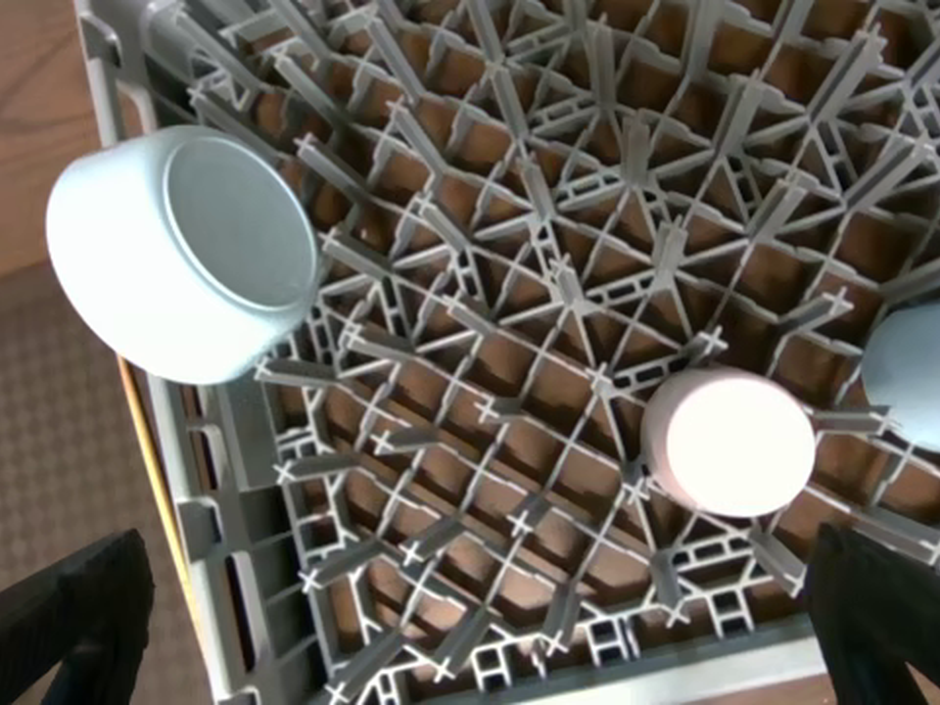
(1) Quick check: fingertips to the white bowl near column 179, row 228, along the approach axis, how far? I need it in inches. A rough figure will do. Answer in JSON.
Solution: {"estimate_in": 7}
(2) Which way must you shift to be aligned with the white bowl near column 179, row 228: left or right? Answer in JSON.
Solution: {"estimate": "left"}
